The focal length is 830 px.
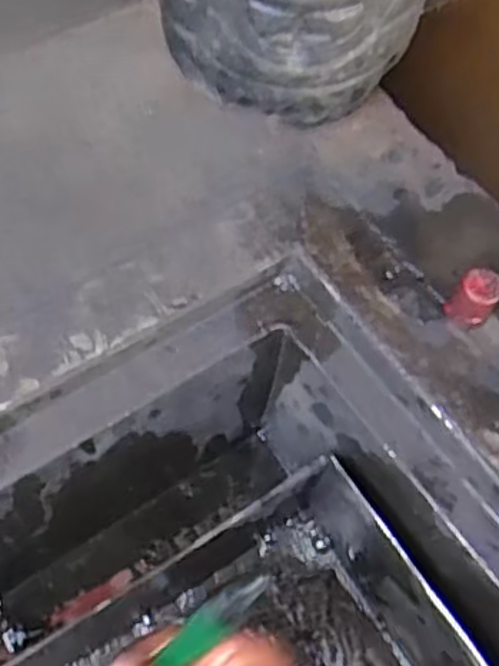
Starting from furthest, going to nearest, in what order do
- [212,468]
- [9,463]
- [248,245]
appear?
1. [212,468]
2. [248,245]
3. [9,463]

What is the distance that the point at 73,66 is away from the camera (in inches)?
22.41

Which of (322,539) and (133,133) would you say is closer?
(133,133)

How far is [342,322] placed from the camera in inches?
20.54

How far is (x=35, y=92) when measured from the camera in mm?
556

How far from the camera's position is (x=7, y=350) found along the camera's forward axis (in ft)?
1.552

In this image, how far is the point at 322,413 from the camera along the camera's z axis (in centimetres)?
56.1

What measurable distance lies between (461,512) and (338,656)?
0.181m

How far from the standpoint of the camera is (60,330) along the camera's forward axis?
484mm

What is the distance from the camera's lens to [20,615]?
0.599 meters

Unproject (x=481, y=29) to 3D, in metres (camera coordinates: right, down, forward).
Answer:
(0.229, -0.300, 0.823)

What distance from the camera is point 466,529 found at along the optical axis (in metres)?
0.479

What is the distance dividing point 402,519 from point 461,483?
2.48 inches

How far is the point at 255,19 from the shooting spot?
0.480 meters

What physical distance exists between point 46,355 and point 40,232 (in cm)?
8.5

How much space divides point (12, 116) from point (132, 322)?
0.562 ft

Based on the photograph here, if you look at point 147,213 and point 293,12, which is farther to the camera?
point 147,213

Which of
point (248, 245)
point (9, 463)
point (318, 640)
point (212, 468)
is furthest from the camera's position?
point (212, 468)

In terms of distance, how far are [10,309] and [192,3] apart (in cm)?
21.6

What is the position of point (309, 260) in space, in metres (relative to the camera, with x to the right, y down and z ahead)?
(0.038, -0.046, 0.526)

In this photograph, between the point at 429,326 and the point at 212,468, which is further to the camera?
the point at 212,468

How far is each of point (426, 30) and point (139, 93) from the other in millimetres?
407

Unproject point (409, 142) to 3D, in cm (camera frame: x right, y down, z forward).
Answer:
(10.9, -13.0, 56.9)
